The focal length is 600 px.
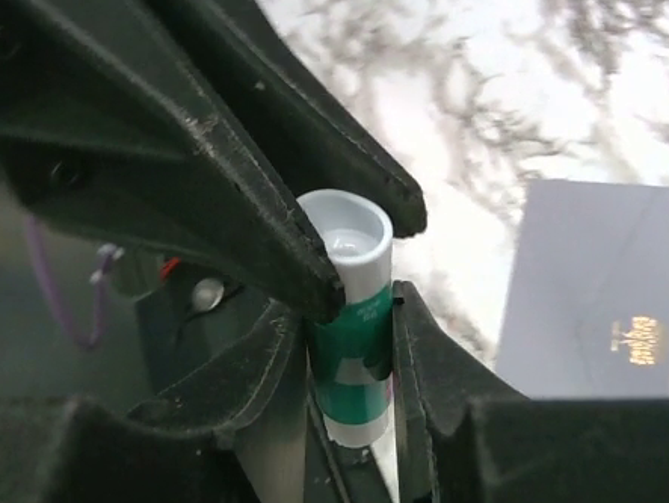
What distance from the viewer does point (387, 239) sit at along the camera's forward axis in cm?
10.8

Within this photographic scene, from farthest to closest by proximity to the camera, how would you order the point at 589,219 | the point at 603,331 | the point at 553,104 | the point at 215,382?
the point at 553,104
the point at 589,219
the point at 603,331
the point at 215,382

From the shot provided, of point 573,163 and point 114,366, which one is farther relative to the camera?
point 114,366

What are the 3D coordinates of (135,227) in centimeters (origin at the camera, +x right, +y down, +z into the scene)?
(-4.1, -0.5, 12.4)

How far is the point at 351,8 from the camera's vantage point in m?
0.586

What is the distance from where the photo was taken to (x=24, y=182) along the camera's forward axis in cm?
13.0

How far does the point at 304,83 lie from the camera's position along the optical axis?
4.30 inches

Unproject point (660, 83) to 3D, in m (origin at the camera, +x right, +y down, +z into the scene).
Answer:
(0.244, -0.125, 0.418)

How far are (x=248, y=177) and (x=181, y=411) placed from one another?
0.132 feet

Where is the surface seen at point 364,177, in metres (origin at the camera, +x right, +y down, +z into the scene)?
(0.006, -0.014, 0.112)

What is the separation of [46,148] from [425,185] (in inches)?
14.84

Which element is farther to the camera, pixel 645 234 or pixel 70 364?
pixel 70 364

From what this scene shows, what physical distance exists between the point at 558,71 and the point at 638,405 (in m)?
0.481

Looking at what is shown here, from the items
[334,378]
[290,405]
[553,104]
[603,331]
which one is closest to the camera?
[290,405]

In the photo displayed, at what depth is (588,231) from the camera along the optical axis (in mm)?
406

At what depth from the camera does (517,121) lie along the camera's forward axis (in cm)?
46.1

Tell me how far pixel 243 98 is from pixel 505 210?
1.185 ft

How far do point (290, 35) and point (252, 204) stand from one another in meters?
0.555

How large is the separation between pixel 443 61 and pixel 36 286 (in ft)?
1.543

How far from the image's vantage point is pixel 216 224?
0.110m

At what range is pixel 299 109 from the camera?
108 millimetres

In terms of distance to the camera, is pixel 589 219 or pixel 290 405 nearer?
pixel 290 405

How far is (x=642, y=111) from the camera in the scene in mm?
417
